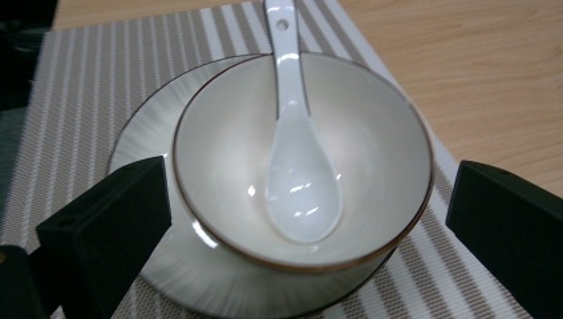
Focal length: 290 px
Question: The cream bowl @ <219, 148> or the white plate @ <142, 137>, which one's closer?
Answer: That's the cream bowl.

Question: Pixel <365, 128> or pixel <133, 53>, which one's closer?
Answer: That's pixel <365, 128>.

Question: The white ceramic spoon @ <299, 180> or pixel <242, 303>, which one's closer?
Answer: That's pixel <242, 303>.

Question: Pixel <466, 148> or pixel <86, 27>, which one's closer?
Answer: That's pixel <466, 148>.

